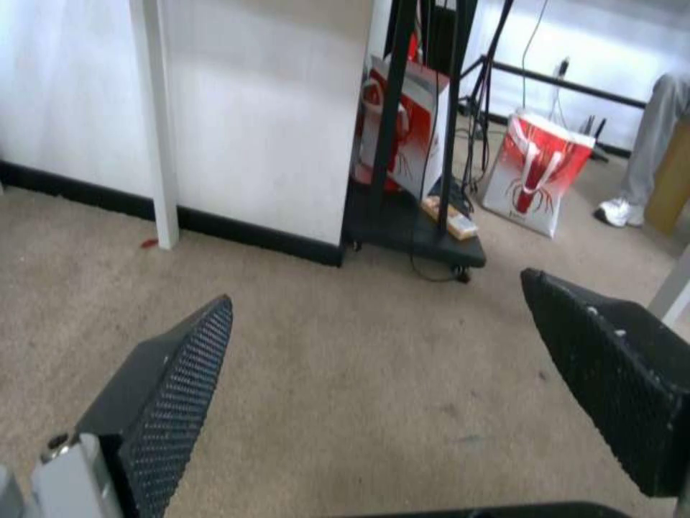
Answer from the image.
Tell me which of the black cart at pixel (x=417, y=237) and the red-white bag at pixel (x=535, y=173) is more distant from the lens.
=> The red-white bag.
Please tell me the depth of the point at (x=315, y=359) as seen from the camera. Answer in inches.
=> 27.7 in.
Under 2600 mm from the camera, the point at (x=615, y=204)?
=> Yes.
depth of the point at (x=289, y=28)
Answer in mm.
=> 718 mm.
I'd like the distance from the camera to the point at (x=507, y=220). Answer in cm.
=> 139.7 cm.
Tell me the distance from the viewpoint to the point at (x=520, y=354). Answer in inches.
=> 33.1 in.
